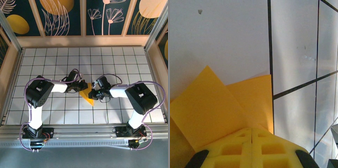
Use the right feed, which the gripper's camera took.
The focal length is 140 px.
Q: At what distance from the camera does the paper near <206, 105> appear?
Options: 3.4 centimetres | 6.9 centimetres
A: 6.9 centimetres
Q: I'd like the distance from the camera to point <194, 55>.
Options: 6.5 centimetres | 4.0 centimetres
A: 6.5 centimetres
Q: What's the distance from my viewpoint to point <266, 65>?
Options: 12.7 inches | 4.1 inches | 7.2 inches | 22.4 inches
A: 4.1 inches
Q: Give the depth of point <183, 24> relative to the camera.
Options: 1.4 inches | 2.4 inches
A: 2.4 inches
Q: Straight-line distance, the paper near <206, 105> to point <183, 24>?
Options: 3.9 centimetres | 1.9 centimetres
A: 3.9 centimetres
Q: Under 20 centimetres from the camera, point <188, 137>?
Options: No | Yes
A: Yes
